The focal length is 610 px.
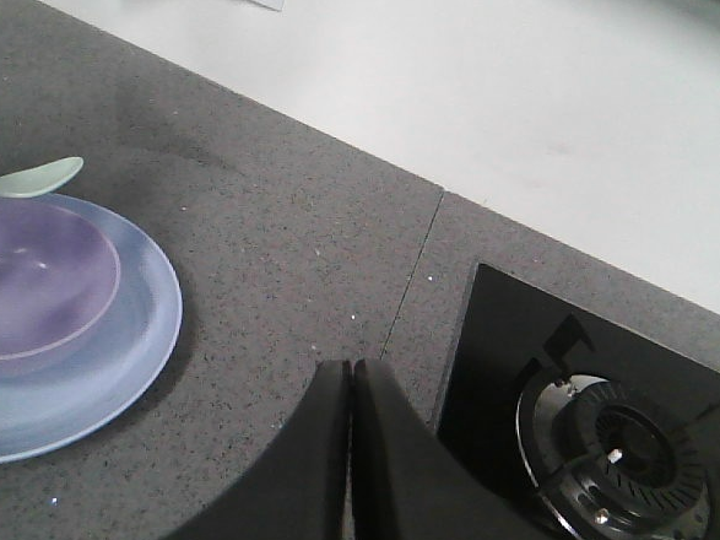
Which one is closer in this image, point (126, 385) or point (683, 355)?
point (126, 385)

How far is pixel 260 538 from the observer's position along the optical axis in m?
0.063

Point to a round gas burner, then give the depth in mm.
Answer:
[620, 457], 447 mm

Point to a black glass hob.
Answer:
(575,406)

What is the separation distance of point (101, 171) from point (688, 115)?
52.8cm

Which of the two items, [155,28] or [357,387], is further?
[155,28]

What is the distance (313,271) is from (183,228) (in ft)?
0.386

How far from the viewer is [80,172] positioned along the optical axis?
0.536 metres

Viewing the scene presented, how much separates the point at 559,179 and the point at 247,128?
33.3cm

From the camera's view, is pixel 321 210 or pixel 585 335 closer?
pixel 585 335

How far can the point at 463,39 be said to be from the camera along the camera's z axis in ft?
1.892

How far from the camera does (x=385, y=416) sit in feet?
0.309

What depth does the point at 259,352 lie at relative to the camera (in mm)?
461

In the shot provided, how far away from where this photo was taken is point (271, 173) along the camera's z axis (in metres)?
0.612

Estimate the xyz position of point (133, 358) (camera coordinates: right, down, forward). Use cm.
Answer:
(-15.4, 6.1, 41.9)

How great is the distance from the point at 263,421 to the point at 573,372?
0.260 meters

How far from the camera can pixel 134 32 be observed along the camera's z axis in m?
0.685

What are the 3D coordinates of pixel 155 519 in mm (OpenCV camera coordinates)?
(-119, 145, 361)

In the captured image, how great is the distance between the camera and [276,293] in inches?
19.91
